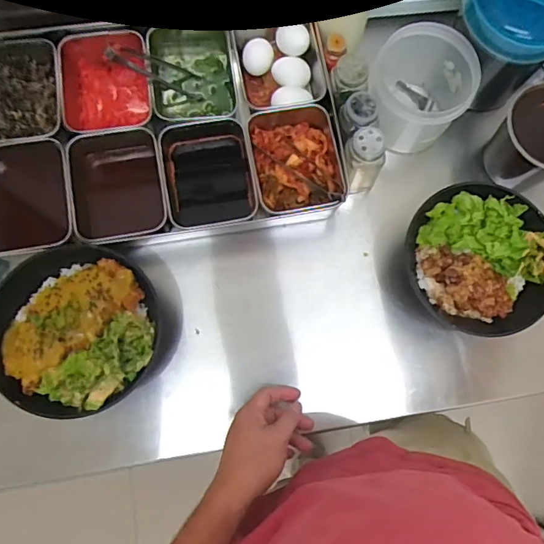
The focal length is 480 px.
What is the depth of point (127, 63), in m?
0.584
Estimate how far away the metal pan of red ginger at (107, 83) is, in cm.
62.1
